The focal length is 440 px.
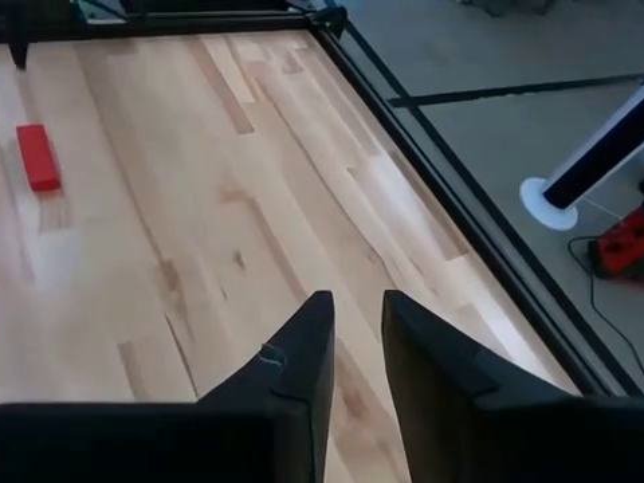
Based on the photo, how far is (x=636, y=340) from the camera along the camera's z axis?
1717mm

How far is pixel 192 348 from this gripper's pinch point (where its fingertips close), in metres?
0.307

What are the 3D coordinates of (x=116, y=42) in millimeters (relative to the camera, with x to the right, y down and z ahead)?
(-270, -262, 569)

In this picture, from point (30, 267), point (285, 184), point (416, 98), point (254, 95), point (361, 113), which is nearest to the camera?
point (30, 267)

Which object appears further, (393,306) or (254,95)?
(254,95)

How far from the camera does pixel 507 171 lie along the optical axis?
208.8cm

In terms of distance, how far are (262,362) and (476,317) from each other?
45.5 cm

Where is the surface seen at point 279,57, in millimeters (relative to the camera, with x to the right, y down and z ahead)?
(-63, -275, 648)

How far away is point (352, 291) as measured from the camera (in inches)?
17.92

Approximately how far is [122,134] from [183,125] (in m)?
0.069

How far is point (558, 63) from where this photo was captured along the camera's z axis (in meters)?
2.905

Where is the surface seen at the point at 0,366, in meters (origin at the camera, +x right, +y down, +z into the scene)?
(-0.245, 0.096, 0.332)

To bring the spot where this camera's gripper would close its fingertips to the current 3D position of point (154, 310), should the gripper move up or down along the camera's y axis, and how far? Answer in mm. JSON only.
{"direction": "down", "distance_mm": 44}

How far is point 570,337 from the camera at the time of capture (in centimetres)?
48.5

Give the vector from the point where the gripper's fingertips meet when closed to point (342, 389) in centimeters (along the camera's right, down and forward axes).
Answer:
(0.7, 11.6, 28.6)

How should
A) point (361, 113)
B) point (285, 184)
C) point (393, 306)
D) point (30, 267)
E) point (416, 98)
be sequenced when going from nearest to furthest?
point (393, 306) → point (30, 267) → point (285, 184) → point (361, 113) → point (416, 98)

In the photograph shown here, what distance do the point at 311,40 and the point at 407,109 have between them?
1547 mm

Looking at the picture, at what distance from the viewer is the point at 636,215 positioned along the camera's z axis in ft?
5.489

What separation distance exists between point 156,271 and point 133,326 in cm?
5.6

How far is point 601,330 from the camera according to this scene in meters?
1.696

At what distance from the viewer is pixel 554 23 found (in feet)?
10.805

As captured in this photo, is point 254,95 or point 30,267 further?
point 254,95

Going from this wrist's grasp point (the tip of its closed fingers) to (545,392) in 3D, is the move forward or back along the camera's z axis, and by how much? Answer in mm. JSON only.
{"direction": "back", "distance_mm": 48}

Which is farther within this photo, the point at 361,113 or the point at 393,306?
the point at 361,113

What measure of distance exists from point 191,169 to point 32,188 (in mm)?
151

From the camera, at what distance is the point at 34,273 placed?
377mm

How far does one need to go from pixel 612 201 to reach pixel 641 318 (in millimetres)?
685
